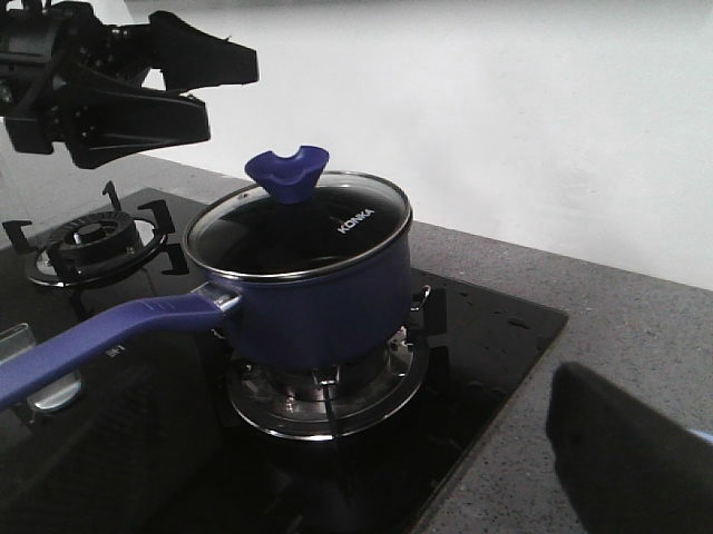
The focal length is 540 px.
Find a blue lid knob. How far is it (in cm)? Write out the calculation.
Pixel: (287, 178)
Edges: (286, 157), (293, 202)
Size in the image = √((293 − 286)² + (202 − 157)²) = 46 px
Real size ≈ 3.3 cm
Distance from the camera = focal length × real size ÷ size in the image = 540 × 3.3 ÷ 46 = 38.7 cm
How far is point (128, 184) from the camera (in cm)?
98.3
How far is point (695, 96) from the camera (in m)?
0.446
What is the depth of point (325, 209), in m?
0.399
